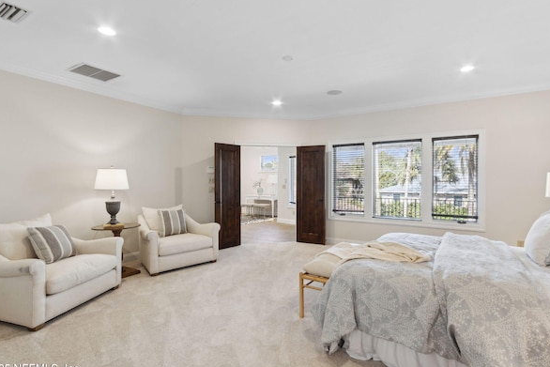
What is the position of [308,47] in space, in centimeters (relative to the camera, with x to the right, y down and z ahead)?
(35, -145, 324)

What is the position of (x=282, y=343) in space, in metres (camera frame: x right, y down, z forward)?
(0.06, 1.30, 2.45)

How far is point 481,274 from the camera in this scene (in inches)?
77.7

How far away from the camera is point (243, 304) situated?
3.21 meters

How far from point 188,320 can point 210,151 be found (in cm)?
379

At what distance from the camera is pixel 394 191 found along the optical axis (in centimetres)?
571

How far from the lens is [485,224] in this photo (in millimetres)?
4832

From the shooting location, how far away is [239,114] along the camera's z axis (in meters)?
6.21

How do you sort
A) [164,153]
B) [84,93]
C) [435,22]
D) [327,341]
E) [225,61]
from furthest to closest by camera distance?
[164,153], [84,93], [225,61], [435,22], [327,341]

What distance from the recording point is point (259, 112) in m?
6.20

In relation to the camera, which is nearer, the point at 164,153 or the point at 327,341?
the point at 327,341

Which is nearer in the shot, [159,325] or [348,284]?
[348,284]

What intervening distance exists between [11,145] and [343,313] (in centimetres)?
416

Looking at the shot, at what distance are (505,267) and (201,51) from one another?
3.41m

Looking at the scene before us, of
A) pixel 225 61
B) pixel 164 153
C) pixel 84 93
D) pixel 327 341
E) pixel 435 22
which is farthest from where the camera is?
pixel 164 153

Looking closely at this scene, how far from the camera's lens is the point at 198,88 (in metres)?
4.69

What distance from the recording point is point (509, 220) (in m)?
4.66

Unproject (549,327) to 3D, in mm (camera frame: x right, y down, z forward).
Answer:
(1498, 783, 1641)

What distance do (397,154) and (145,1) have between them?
15.5ft

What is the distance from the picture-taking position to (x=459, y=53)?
3.38 meters

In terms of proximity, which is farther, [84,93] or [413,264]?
[84,93]

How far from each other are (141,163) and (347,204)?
3.97m

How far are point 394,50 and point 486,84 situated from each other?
82.2 inches
